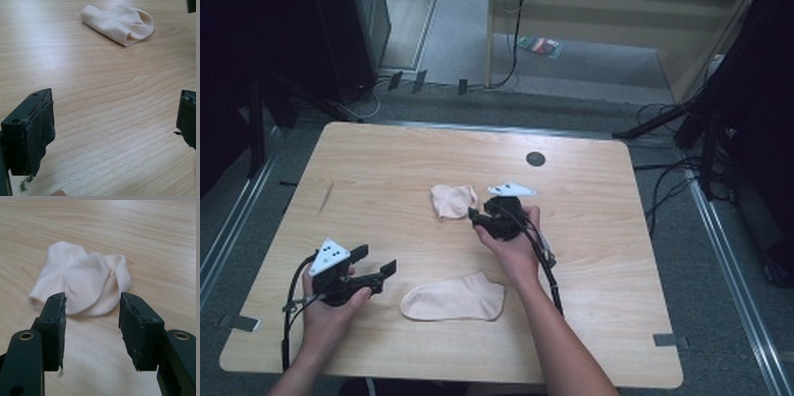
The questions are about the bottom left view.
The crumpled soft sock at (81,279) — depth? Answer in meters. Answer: 0.176 m.
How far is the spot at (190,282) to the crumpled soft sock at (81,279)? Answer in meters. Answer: 0.106 m.
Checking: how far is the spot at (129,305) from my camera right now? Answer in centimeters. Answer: 9.1 cm.
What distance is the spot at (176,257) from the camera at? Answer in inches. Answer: 8.1 in.
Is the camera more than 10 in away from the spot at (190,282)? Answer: No.
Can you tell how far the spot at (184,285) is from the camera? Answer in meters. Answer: 0.182 m.
